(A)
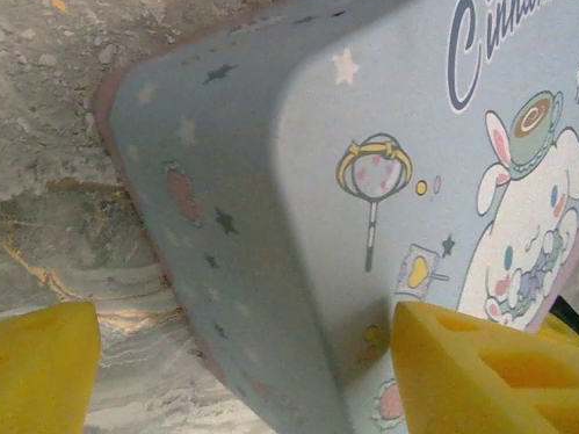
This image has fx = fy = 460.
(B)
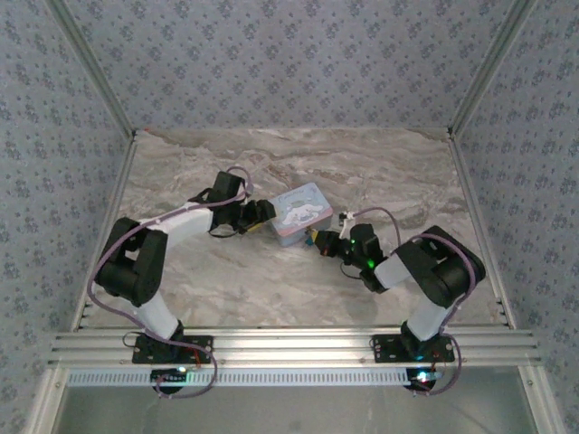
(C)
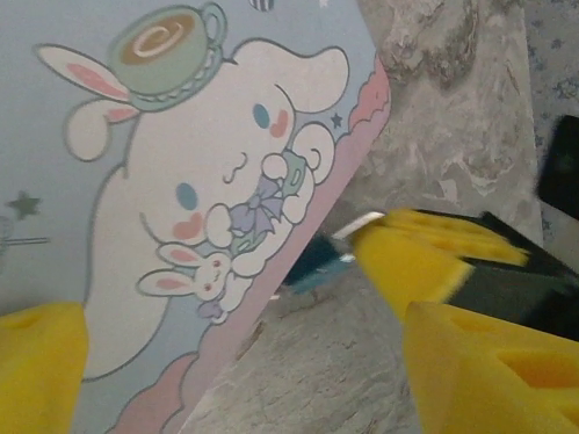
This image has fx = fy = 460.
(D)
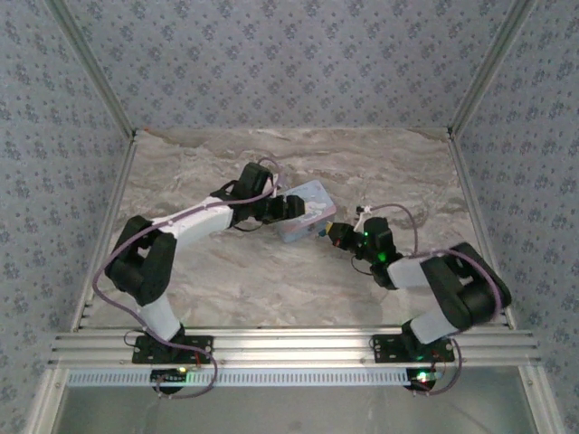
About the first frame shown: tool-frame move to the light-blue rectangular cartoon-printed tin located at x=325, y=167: Right: 1.3 centimeters / up: 3.8 centimeters / back: 0.2 centimeters.
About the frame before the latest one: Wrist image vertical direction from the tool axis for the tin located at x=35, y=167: Up.
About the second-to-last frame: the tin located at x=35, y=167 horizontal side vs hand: Left.
